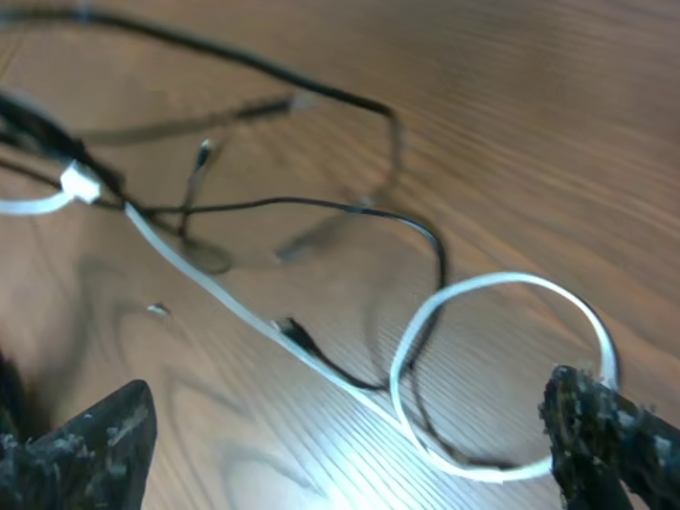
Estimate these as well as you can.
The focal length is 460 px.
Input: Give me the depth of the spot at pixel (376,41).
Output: 38.4 cm from the camera.
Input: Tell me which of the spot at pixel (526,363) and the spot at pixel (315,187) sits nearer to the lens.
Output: The spot at pixel (526,363).
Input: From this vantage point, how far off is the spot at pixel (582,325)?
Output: Maybe 26.1 cm.
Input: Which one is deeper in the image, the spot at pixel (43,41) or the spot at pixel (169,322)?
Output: The spot at pixel (43,41) is farther.
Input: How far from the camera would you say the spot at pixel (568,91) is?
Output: Its depth is about 29.3 cm.
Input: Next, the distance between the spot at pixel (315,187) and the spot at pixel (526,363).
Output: Looks like 20.9 cm.
